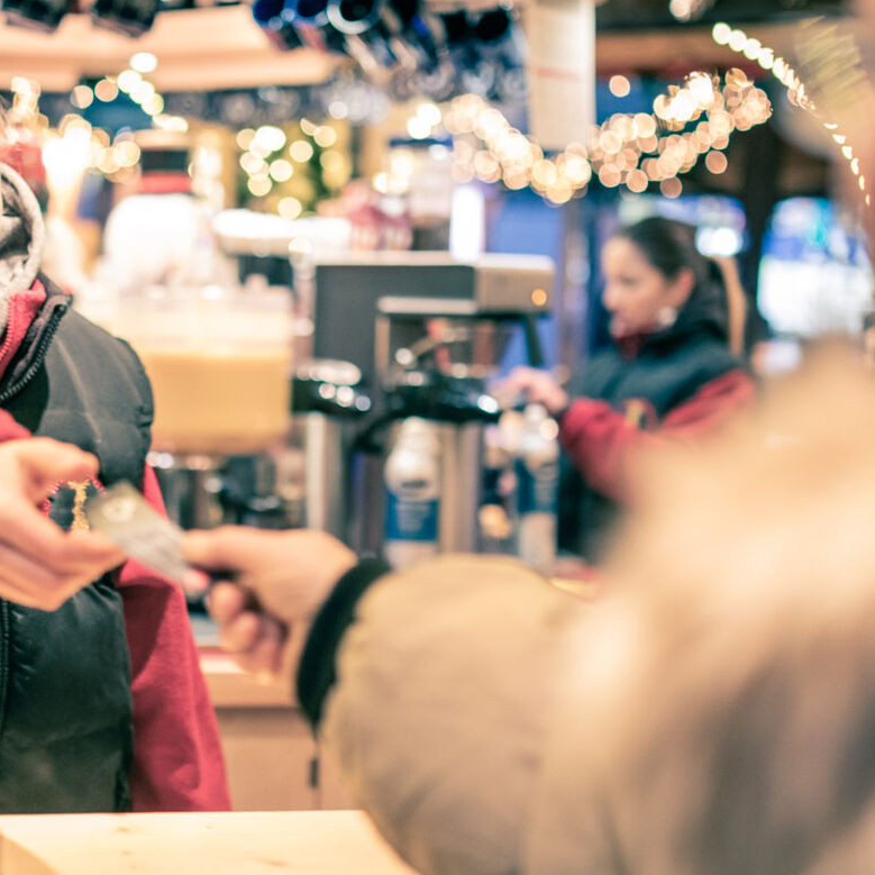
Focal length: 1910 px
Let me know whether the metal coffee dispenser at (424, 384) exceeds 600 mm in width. no
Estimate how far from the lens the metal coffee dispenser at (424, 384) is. 253.4 cm
